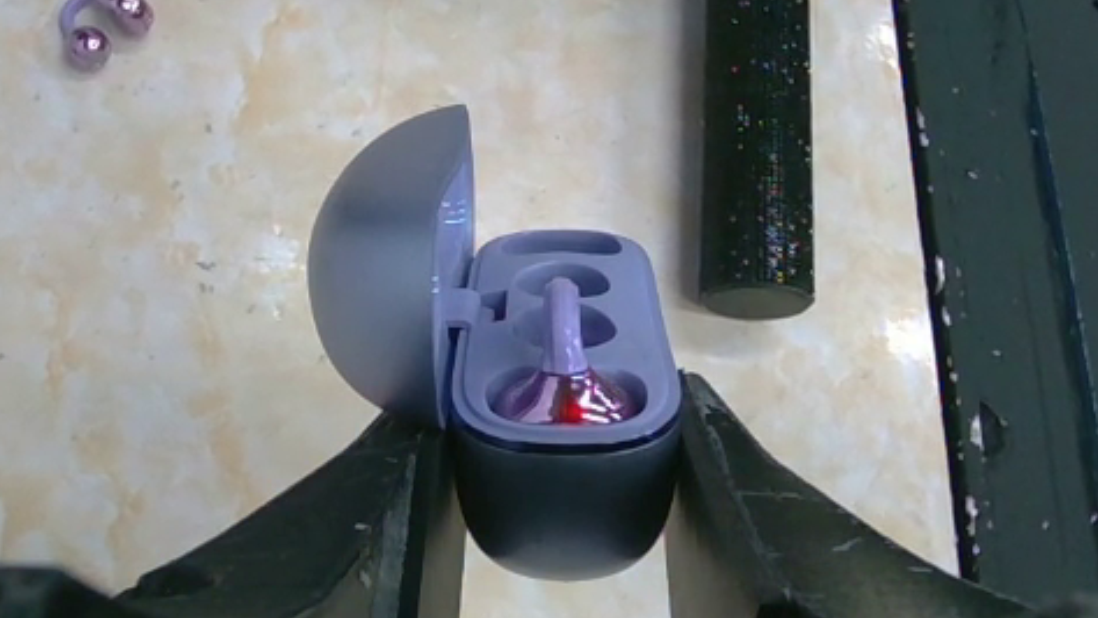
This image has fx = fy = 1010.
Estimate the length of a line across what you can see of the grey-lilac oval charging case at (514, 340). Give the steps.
Physical span ≈ 6.0 cm
Endpoints: (362, 152), (662, 522)
Apparent span = √((662 - 362)² + (522 - 152)²) = 476 px
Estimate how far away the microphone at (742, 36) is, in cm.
36.6
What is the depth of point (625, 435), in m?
0.108
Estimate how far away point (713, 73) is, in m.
0.364
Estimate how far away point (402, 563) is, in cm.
8.7
